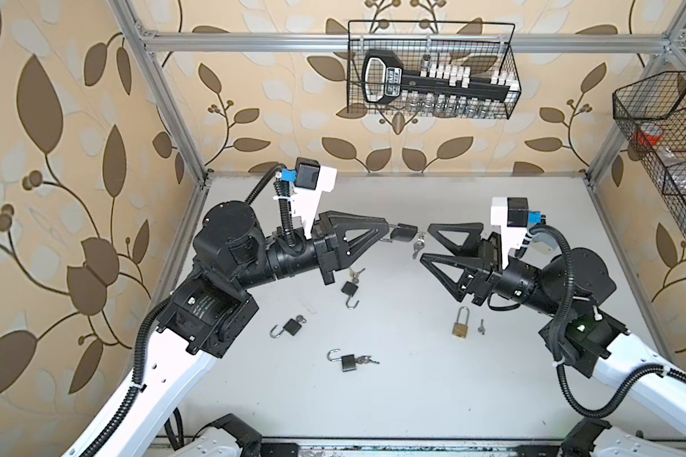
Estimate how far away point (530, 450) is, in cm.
76.4
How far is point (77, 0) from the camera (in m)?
0.776
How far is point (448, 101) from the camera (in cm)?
88.9
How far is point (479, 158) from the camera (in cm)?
121.7
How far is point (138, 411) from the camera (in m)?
0.406
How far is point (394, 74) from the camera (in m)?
0.849
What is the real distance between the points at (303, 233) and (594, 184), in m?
1.089
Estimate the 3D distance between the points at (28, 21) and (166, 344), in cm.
61.2
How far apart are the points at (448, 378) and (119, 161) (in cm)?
86.8
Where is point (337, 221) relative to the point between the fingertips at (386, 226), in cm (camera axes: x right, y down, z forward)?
-6.2, -0.6, -3.6
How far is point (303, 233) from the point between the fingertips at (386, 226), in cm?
11.4
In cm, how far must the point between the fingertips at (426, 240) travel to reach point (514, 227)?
12.3
